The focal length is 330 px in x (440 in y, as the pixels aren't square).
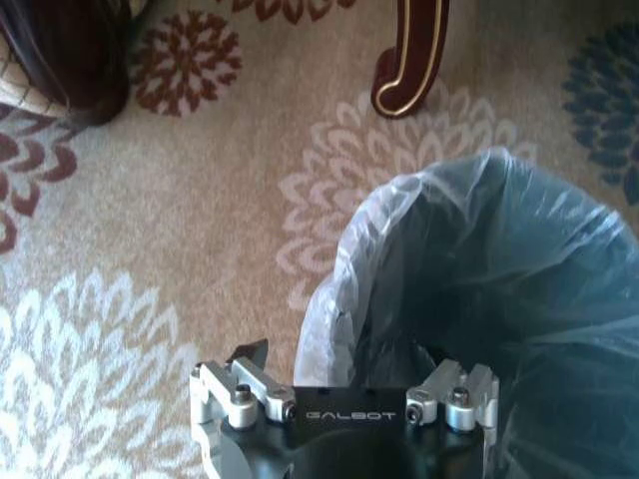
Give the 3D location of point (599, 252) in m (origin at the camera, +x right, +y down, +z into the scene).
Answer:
(0.186, 0.005, 0.219)

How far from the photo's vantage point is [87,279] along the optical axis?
48.9cm

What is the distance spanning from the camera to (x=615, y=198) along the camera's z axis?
50.8 centimetres

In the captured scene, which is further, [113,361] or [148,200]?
[148,200]

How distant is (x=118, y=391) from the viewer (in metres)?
0.434

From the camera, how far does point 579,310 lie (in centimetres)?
24.2

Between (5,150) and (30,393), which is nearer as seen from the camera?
(30,393)

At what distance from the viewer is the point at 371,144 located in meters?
0.559

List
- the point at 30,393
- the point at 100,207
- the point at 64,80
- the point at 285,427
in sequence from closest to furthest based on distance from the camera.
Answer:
the point at 285,427, the point at 30,393, the point at 64,80, the point at 100,207

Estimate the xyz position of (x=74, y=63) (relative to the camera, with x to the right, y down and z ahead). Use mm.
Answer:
(-381, -204, 487)

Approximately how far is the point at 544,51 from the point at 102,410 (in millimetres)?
857

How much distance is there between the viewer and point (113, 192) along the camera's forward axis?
54.1cm

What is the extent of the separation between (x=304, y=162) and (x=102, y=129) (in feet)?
1.238

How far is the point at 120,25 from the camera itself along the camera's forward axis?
57.1 centimetres

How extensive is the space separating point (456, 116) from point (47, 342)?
696mm

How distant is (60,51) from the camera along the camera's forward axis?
0.461 m

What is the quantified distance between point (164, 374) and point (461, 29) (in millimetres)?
694

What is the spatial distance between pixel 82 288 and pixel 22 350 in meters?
0.093

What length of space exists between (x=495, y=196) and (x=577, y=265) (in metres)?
0.069

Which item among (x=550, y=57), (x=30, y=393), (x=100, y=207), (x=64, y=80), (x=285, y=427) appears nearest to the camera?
(x=285, y=427)

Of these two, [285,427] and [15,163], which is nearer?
[285,427]

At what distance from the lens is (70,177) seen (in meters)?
0.553

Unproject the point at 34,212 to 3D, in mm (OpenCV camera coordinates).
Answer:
(-482, -38, 531)
